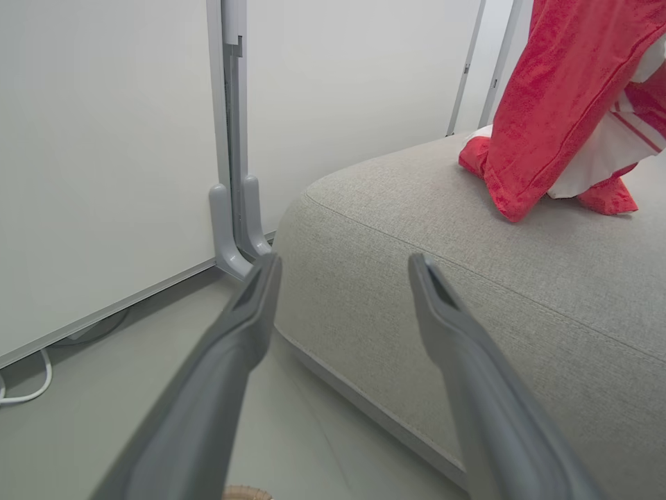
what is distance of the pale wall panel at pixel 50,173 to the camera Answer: It's 46.0 centimeters away.
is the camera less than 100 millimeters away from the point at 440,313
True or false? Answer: True
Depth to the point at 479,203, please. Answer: It's about 39.0 centimeters away.
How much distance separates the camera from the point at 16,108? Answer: The camera is 40.5 centimeters from the point at 16,108.
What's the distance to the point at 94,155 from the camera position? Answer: About 49.1 centimeters from the camera.
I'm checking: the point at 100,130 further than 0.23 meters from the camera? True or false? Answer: True
